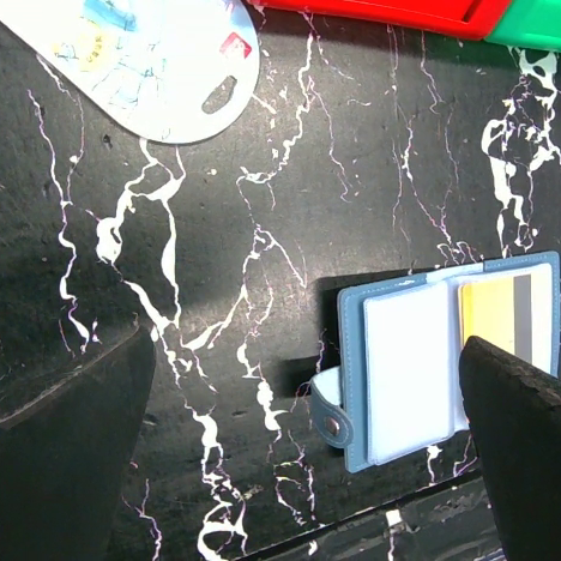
Which of the yellow-orange striped card at (489, 315) or the hand fan at (136, 46) would a right-to-left scan of the image pass over second?
the hand fan
Suppose the planner flips the frame vertically. Which side, right or left, holds the yellow-orange striped card at (489, 315)?
right
Which gripper side, left or right, should face away from the hand fan at (136, 46) for a sideways push, as the camera sees it?
right
